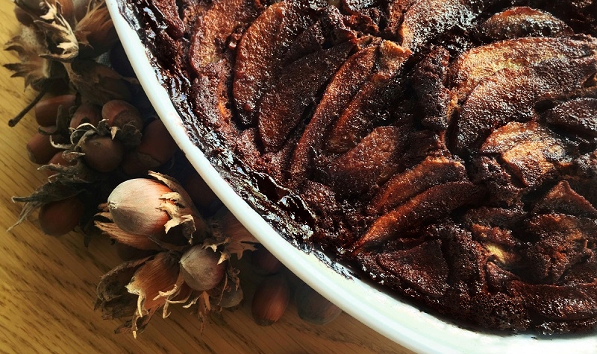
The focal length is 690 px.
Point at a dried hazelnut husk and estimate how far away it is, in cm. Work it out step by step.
Position in the image: (98, 82)
Opposite edges: (64, 68), (132, 95)
Apparent span = √((132 − 64)² + (95 − 68)²) = 73 px
Physical span ≈ 3.1 cm
Depth = focal length × physical span / apparent span = 690 × 3.1 / 73 = 29.3 cm
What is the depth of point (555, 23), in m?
0.281
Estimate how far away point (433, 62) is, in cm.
26.8
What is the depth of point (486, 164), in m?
0.260
